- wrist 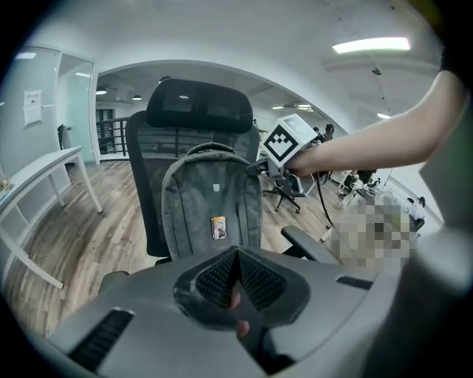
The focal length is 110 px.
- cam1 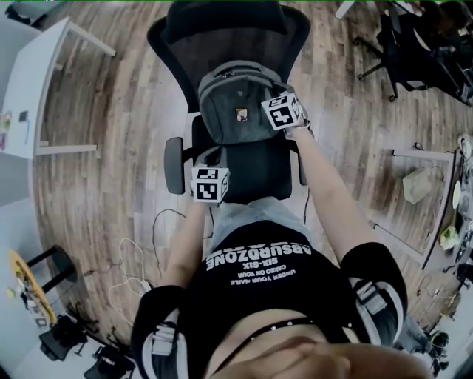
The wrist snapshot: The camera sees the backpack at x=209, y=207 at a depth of 31.9cm.
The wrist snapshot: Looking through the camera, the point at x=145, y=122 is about 27.0cm away.
